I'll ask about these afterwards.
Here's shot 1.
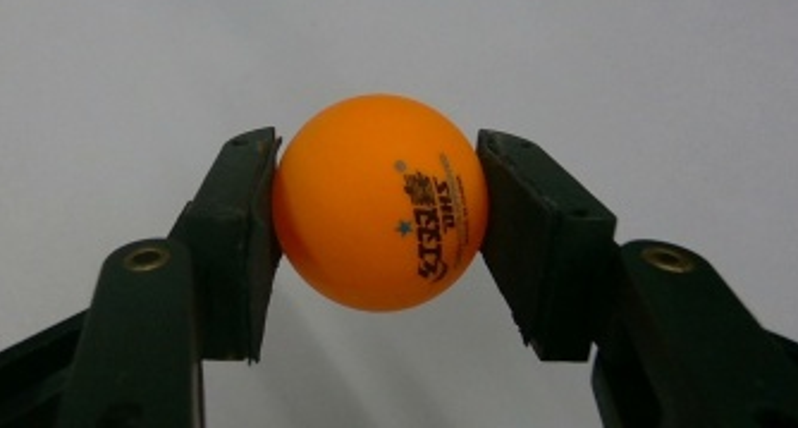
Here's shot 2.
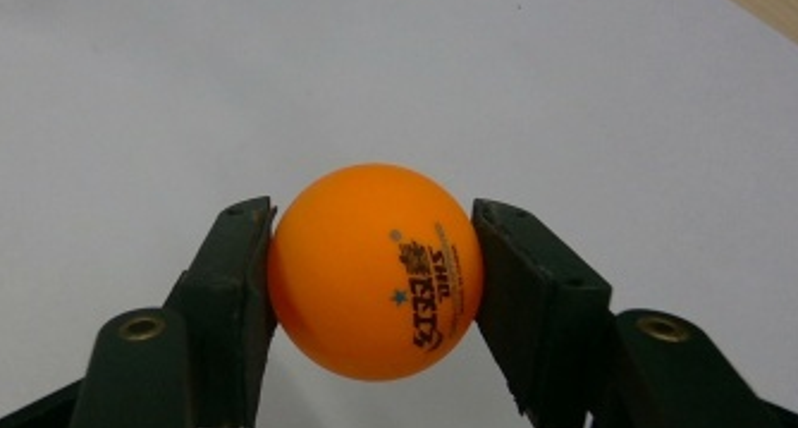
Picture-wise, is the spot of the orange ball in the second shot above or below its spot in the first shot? below
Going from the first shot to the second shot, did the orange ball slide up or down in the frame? down
